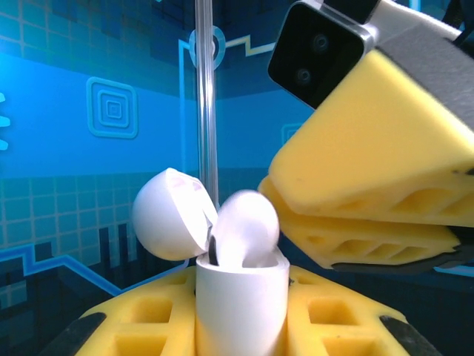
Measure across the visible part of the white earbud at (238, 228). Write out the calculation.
True size ~ 1.4 cm
Edge pixels: (214, 228), (278, 228)
Size in the image = 278 - 214 = 64 px
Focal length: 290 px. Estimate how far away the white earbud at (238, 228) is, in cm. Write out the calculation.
Depth = focal length * true size / size in the image = 290 * 1.4 / 64 = 6.3 cm
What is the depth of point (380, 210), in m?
0.062
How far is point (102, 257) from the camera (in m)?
0.568
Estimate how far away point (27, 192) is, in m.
0.460
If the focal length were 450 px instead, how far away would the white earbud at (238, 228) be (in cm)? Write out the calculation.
Depth = focal length * true size / size in the image = 450 * 1.4 / 64 = 9.8 cm
